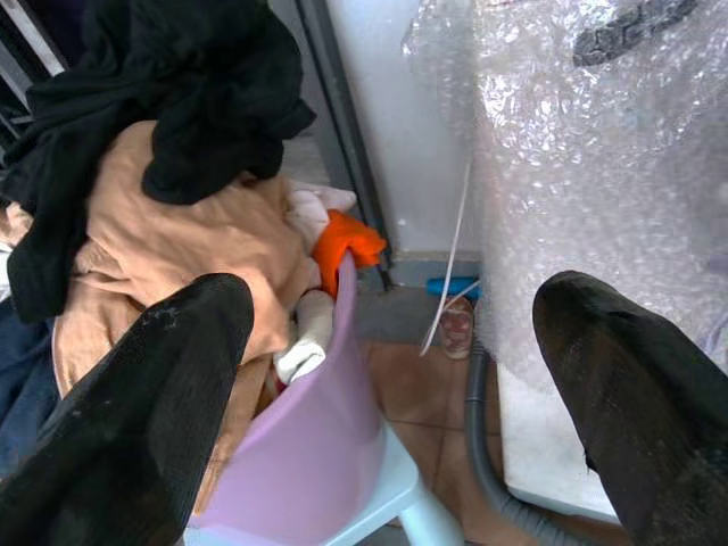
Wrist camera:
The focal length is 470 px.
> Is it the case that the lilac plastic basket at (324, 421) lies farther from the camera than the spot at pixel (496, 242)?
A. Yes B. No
A.
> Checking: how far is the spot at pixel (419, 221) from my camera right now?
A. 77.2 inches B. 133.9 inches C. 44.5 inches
C.
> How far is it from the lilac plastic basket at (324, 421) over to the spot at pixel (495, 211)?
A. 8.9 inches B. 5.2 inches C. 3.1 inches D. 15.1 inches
A.
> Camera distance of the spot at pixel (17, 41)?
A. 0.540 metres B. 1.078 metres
B.
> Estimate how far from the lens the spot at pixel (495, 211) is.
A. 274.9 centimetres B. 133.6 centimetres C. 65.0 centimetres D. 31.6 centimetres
D.
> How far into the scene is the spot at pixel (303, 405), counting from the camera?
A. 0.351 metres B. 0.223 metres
A.
